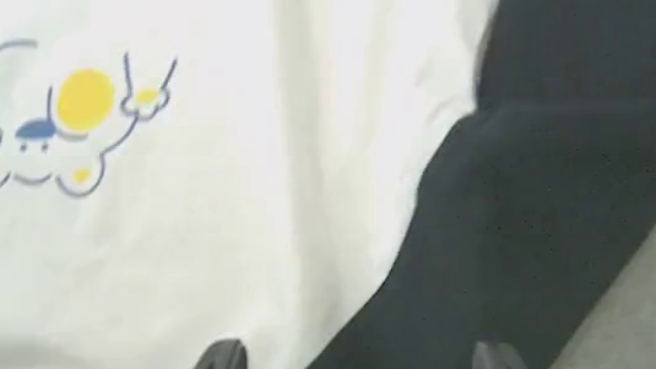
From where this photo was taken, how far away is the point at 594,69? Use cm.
around 18.9 cm
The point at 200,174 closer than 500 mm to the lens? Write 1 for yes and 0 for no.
1
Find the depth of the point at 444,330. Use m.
around 0.172 m
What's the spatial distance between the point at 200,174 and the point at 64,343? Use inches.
around 2.9 in
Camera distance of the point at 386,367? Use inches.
around 6.8 in
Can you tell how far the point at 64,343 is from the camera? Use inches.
around 8.1 in
